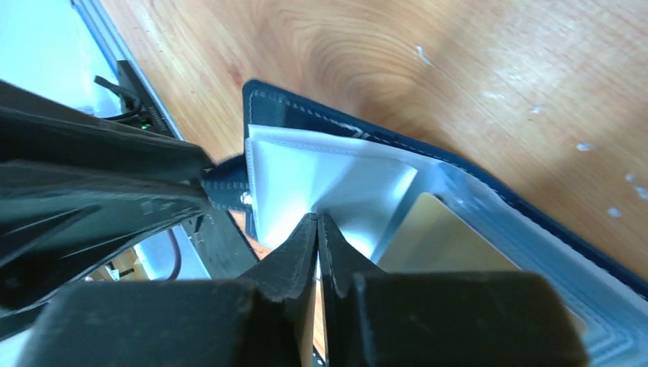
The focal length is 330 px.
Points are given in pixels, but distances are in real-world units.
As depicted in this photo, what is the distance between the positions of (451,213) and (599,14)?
60 mm

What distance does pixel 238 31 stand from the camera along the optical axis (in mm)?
181

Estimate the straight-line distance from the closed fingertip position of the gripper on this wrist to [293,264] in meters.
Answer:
0.062

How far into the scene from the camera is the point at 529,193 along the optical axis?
0.096 m

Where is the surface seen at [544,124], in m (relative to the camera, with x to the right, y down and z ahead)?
(0.060, -0.015, 0.087)

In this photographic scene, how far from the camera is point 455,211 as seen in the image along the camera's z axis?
102 millimetres

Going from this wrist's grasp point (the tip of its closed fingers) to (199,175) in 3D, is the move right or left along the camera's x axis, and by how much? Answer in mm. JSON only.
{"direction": "left", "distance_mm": 50}

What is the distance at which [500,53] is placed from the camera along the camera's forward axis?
3.54 inches

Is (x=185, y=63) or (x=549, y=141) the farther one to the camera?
(x=185, y=63)

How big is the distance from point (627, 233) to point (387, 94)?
80 millimetres

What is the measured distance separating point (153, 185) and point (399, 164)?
0.096 metres

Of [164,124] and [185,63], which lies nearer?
[185,63]

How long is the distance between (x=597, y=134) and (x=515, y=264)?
39 mm

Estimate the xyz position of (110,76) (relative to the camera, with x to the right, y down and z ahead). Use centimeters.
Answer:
(-28.1, -14.1, 43.4)

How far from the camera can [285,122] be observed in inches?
5.08

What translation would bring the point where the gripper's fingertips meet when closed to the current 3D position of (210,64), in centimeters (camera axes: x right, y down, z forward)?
(-6.8, -9.6, 6.9)

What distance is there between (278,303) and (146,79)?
0.357 metres

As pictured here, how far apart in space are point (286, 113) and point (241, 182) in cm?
4.3

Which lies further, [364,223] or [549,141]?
[364,223]

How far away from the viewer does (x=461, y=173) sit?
105mm

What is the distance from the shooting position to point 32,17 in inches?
17.82

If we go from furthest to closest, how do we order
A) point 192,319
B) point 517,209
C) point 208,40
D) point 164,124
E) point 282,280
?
point 164,124 > point 208,40 > point 517,209 > point 282,280 > point 192,319

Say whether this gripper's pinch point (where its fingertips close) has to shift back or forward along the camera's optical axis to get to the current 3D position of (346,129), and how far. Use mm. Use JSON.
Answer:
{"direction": "back", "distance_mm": 26}

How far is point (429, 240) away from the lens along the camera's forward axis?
109 mm

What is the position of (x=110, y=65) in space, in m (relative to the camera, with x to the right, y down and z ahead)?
(-0.268, -0.148, 0.413)

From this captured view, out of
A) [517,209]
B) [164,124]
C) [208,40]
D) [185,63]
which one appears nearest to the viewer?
[517,209]

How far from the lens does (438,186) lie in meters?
0.108
